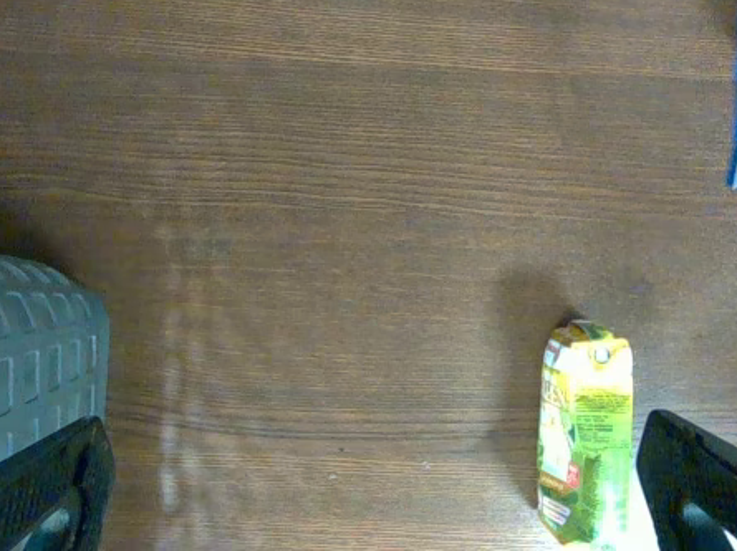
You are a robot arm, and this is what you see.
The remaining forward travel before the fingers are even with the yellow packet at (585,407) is 180 mm.
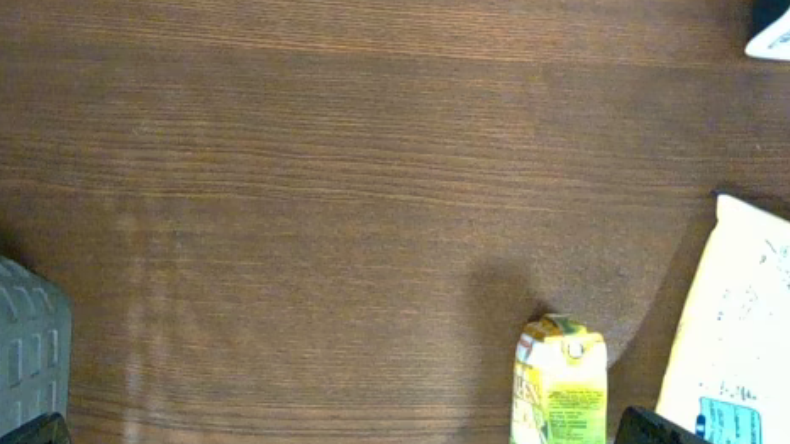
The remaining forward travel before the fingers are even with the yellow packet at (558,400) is 181 mm.
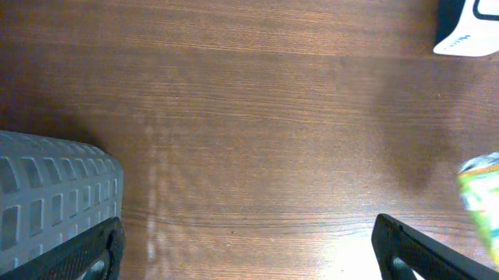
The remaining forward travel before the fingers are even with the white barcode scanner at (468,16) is 291 mm.
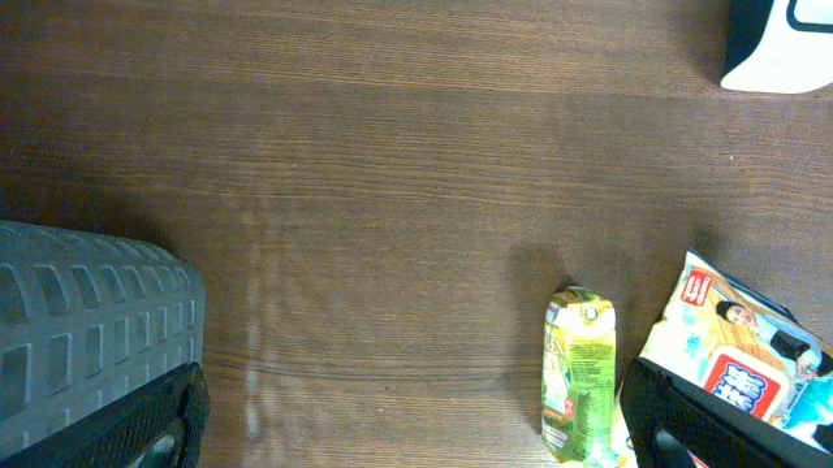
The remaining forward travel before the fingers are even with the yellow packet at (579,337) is 192 mm.
